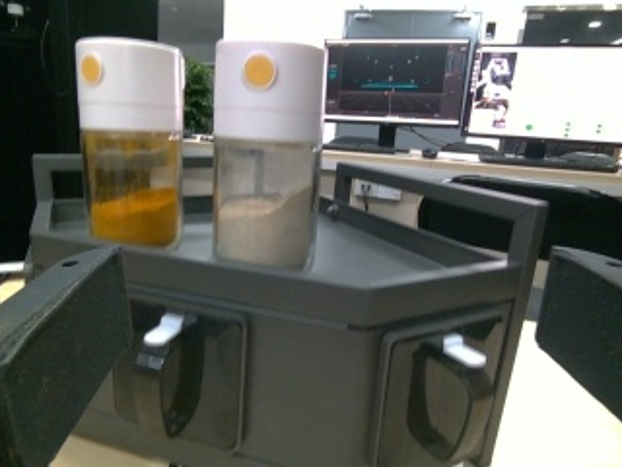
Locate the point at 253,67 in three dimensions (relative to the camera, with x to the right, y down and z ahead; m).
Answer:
(-0.029, -0.083, 0.211)

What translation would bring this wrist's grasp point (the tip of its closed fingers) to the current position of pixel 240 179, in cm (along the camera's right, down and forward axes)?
(-4.2, -3.7, 11.3)

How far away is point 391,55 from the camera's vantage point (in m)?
1.795

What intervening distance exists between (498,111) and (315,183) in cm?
167.1

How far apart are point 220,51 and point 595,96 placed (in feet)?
5.736

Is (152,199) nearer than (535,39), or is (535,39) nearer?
(152,199)

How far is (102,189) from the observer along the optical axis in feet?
0.802

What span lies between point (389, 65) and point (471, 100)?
37.0cm

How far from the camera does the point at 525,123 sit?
5.409 feet

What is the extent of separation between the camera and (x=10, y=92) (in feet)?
4.221

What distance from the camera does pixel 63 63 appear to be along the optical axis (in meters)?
1.360

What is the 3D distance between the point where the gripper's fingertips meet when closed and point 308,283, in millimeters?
72

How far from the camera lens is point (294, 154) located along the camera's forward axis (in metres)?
0.222

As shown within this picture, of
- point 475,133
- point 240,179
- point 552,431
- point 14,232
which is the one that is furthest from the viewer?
point 475,133

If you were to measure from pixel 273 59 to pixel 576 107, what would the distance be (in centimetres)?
172.8

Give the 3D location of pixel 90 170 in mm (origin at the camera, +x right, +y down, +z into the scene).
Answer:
(-132, -38, 246)

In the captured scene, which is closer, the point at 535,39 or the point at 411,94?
the point at 411,94

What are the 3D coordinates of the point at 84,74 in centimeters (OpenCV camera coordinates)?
(-13.0, -9.1, 23.6)

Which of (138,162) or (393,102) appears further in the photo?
(393,102)

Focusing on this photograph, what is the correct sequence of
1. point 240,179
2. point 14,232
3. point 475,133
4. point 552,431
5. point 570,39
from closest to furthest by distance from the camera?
point 240,179 < point 552,431 < point 14,232 < point 475,133 < point 570,39

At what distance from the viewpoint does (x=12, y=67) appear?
1.282 metres

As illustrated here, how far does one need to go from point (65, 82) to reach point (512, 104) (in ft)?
5.317

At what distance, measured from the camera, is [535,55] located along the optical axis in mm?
1589

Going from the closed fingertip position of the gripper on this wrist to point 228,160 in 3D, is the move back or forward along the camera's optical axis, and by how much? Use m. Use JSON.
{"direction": "forward", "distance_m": 0.113}

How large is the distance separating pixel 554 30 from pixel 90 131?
385.5 centimetres

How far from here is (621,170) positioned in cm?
147.9

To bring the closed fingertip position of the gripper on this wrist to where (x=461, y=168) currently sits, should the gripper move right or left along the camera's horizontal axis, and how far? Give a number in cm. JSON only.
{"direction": "right", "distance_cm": 52.6}
